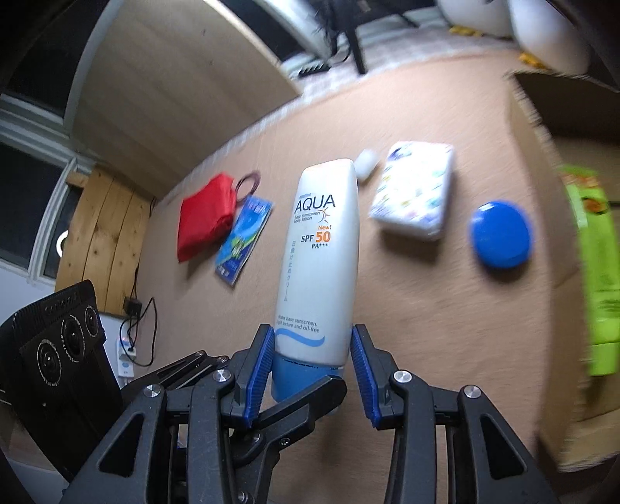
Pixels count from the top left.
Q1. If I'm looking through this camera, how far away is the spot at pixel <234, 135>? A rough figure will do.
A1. It's roughly 42 cm from the lens.

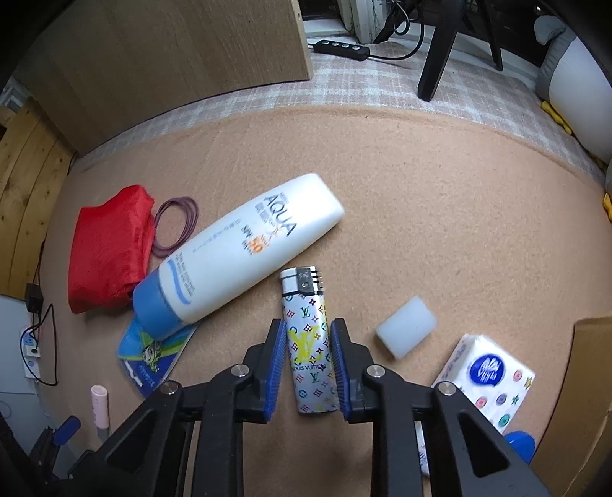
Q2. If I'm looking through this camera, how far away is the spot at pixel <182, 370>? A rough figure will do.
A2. It's roughly 14 cm from the lens.

